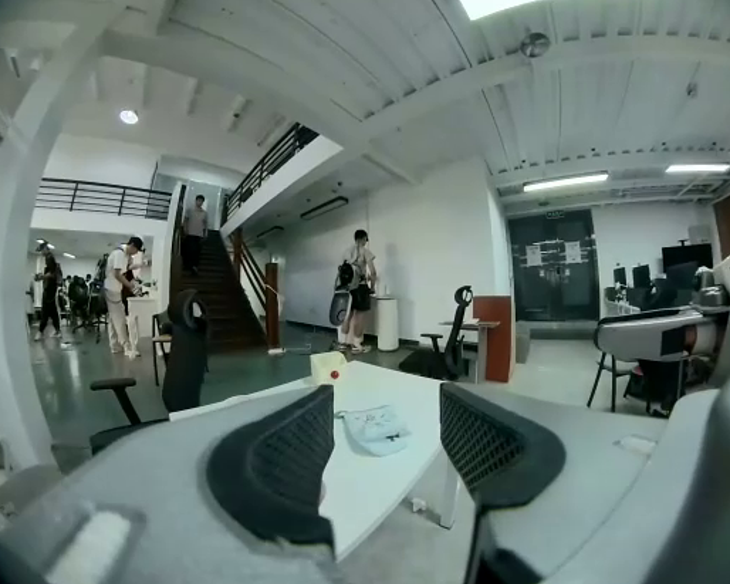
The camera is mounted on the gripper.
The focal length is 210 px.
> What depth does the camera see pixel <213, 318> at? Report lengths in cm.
307
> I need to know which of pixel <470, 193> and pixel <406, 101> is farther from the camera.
pixel <470, 193>
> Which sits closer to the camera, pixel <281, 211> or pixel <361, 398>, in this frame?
pixel <361, 398>
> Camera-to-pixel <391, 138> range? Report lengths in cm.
212
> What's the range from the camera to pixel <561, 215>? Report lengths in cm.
305
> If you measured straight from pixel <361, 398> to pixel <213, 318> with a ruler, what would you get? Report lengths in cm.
340
